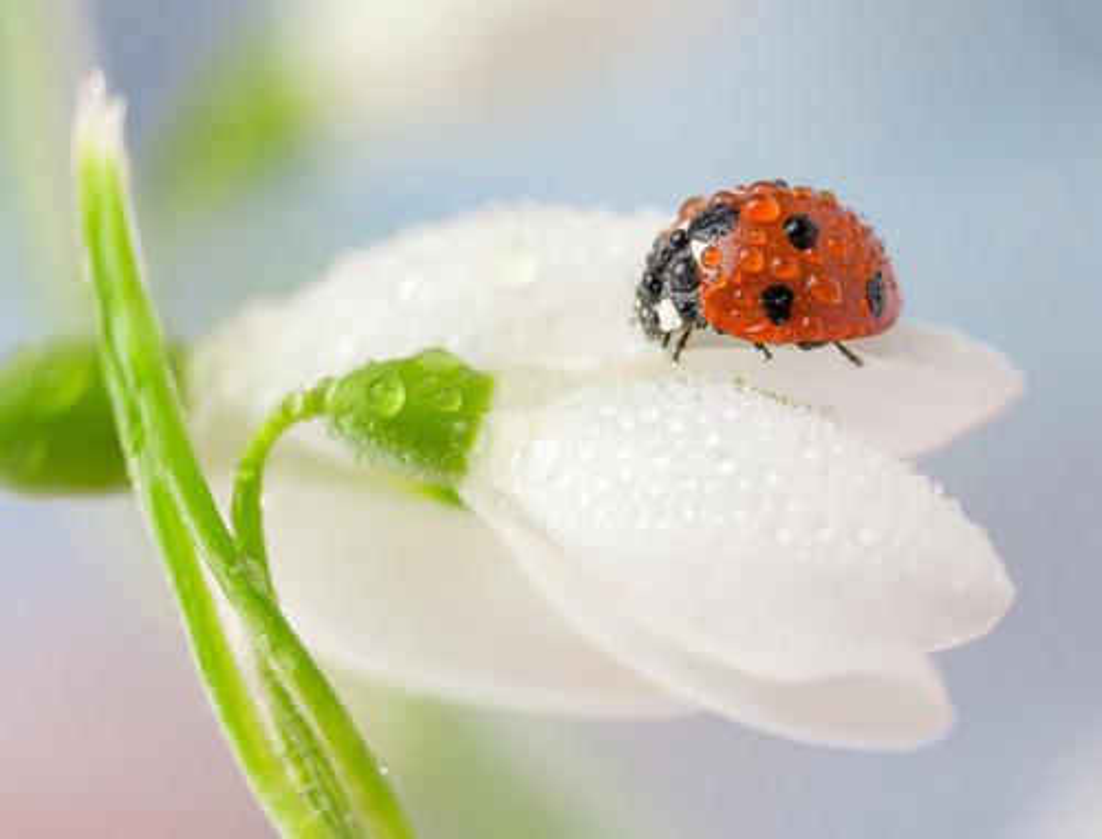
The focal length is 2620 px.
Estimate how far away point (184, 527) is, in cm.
6.9
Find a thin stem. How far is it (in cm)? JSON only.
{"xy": [201, 547], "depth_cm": 6.7}
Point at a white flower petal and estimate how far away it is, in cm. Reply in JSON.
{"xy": [574, 324], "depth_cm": 7.5}
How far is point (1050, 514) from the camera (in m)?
0.077
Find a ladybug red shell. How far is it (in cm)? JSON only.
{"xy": [768, 271], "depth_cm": 6.8}
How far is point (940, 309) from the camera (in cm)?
8.7
